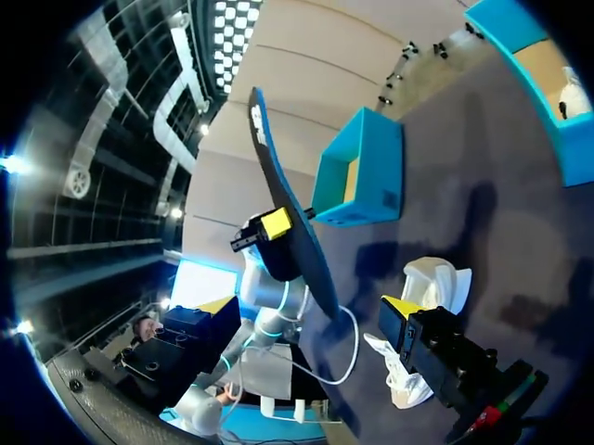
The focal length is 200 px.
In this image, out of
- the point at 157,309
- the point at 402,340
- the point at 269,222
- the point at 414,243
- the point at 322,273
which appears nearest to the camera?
the point at 402,340

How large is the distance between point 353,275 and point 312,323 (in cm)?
39.9

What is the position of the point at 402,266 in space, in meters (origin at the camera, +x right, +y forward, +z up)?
(0.215, 0.415, -0.090)

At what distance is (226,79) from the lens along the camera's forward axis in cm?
386.7

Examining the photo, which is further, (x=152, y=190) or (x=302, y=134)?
(x=152, y=190)

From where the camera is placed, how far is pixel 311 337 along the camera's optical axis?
0.82m

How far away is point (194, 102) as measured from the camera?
412.3 cm

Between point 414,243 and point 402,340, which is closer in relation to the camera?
point 402,340

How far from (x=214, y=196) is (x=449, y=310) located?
1.97 m

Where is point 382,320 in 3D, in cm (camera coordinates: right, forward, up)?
(4.5, 10.5, -5.7)

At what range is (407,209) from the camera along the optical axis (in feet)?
1.43

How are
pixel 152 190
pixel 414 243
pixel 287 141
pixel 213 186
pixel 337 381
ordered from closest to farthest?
pixel 414 243 < pixel 337 381 < pixel 213 186 < pixel 287 141 < pixel 152 190

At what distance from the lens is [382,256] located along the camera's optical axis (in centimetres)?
49.5

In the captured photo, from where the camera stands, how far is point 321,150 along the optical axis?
2.03 metres

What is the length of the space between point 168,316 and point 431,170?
491 mm

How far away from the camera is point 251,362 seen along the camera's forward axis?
0.75 meters

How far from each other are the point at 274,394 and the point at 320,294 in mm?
867

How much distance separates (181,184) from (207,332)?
659.5 cm

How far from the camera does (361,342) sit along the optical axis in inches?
18.46

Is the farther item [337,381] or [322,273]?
[337,381]

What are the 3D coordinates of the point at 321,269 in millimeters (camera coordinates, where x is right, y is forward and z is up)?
(10, 166, -35)

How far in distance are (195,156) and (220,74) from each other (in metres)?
2.63

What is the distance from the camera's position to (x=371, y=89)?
6.345ft
